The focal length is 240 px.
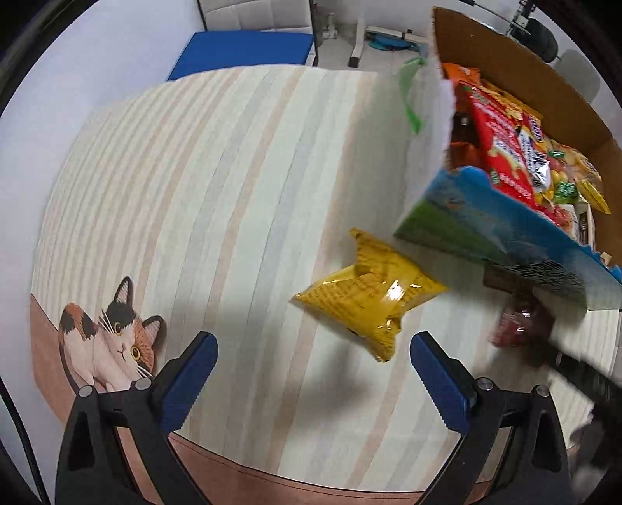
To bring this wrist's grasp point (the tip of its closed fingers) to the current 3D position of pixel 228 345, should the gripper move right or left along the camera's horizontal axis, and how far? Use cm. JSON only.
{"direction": "left", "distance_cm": 7.3}

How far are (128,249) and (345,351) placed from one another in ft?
0.855

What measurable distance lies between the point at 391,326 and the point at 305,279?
3.05 inches

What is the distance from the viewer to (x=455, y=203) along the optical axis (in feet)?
0.351

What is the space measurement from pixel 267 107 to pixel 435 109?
20.2cm

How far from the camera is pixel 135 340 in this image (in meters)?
0.200

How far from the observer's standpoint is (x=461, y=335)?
17.3cm

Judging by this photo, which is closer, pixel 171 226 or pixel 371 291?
pixel 371 291

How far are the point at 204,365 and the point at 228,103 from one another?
0.293 metres

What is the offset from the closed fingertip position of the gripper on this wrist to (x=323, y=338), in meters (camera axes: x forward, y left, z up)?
(0.055, -0.009, -0.025)

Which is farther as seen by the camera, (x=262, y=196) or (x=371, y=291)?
(x=262, y=196)

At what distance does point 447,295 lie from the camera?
0.592 feet

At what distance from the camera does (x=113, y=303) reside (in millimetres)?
211

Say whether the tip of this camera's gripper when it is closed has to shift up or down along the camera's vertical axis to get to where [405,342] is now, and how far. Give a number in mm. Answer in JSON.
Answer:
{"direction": "down", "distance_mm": 30}

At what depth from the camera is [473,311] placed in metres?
0.175

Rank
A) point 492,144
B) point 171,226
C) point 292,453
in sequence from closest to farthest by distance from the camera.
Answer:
point 492,144, point 292,453, point 171,226

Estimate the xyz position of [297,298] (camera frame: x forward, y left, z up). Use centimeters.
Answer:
(18.5, 1.2, -2.7)

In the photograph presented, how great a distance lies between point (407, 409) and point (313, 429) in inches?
3.31

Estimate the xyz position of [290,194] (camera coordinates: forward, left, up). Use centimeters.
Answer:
(20.8, 1.9, 6.2)

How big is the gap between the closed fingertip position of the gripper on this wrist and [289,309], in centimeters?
6.4

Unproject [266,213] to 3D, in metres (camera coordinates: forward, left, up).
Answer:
(0.207, 0.040, 0.045)

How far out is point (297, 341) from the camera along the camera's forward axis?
7.36 inches

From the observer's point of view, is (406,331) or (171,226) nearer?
(406,331)

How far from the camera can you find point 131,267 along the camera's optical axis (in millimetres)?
215

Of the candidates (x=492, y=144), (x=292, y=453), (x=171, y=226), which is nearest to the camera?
(x=492, y=144)

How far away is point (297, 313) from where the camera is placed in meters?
0.190

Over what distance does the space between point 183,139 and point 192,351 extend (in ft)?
0.875
